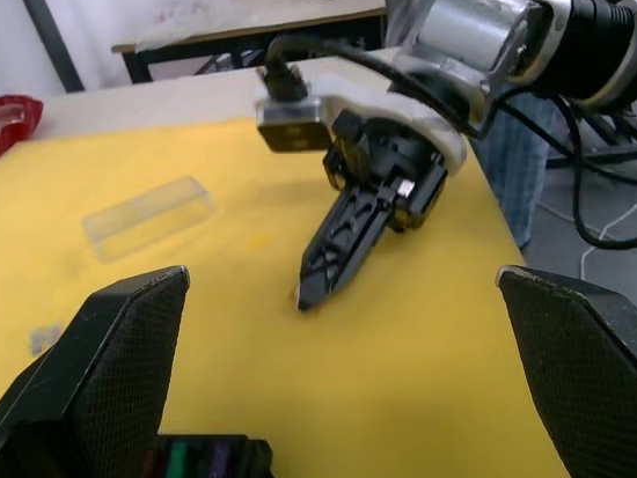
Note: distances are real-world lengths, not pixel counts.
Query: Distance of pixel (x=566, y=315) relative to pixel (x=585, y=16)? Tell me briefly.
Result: roughly 24.2 cm
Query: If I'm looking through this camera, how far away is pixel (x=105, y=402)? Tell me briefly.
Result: About 6.3 cm from the camera.
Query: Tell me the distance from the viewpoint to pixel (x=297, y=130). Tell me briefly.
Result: It's about 26.0 cm away.
